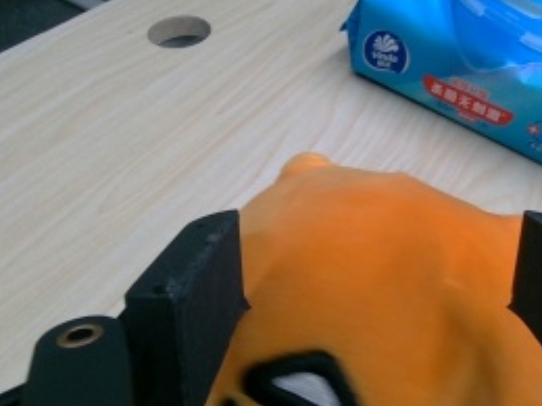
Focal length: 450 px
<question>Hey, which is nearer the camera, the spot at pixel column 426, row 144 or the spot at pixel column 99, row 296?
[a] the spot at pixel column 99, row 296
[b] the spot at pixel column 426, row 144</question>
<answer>a</answer>
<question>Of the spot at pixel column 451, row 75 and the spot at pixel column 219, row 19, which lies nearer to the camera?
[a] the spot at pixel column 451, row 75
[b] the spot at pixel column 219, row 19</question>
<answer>a</answer>
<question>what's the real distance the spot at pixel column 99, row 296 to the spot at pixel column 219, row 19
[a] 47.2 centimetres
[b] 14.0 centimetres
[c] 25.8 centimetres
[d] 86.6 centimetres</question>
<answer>c</answer>
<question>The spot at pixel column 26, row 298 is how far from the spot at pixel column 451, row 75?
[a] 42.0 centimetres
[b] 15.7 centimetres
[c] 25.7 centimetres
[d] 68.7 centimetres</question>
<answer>c</answer>
